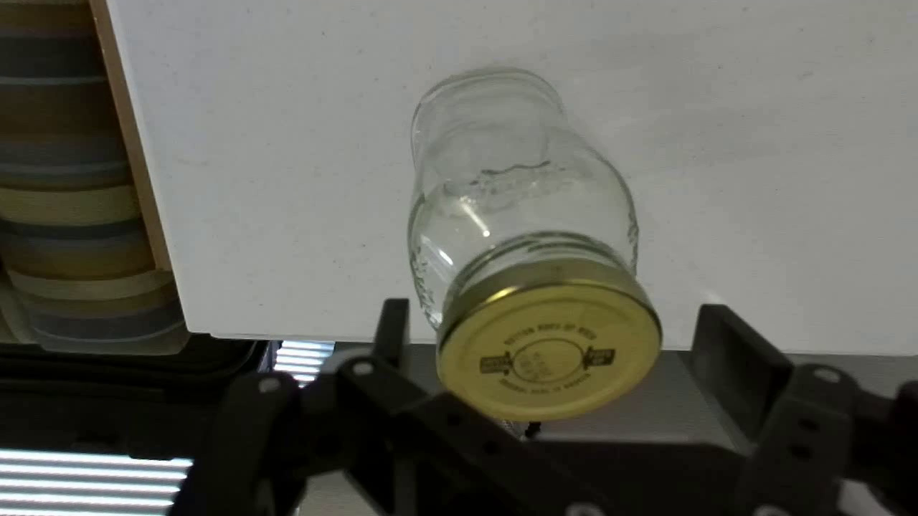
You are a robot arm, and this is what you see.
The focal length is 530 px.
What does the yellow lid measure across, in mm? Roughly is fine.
around 63 millimeters

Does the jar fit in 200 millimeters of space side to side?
yes

